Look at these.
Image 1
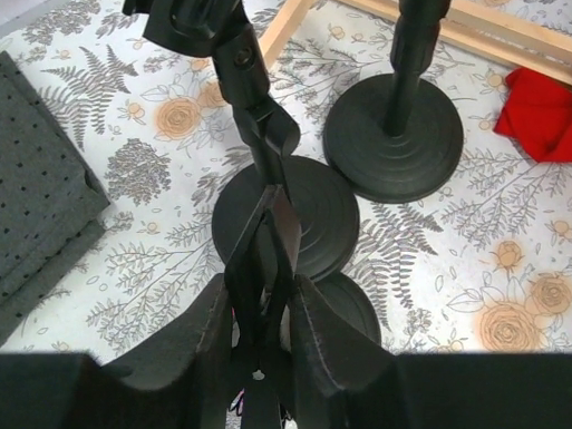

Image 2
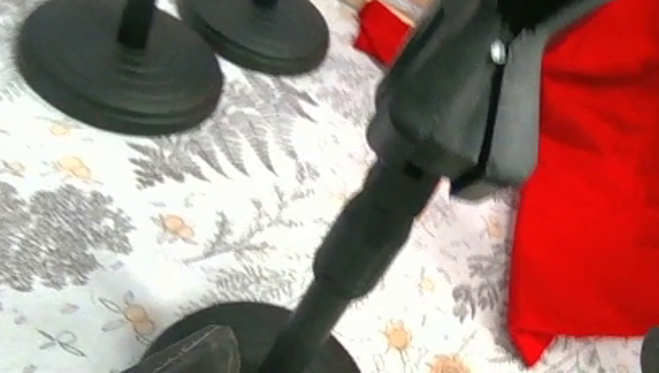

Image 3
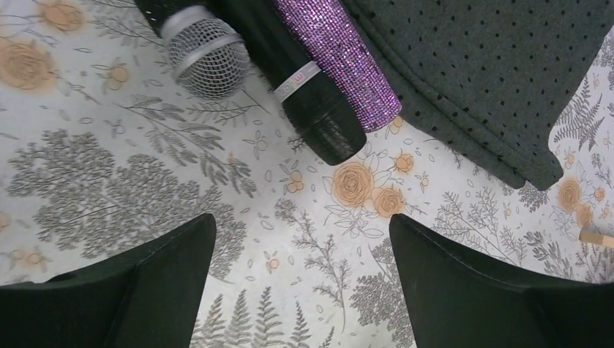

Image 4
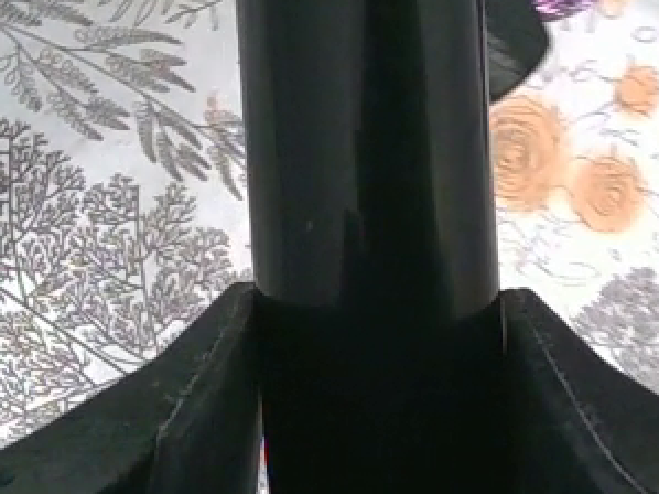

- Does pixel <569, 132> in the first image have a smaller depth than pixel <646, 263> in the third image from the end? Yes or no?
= Yes
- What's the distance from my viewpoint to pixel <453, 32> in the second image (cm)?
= 16.4
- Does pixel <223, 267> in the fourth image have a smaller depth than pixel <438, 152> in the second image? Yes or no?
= No
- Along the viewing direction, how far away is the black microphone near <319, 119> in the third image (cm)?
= 21.6
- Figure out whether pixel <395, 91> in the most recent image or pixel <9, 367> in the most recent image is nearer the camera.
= pixel <395, 91> in the most recent image
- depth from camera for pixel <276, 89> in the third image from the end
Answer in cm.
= 49.8
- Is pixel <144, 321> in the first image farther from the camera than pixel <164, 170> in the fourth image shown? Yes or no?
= Yes
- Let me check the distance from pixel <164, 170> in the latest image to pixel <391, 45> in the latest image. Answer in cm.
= 16.8
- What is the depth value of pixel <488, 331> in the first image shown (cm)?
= 34.3
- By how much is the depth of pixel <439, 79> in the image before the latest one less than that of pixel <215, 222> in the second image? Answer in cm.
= 12.7
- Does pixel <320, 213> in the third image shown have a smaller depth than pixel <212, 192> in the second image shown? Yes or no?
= Yes
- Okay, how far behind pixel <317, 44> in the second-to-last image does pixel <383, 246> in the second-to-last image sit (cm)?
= 6.3
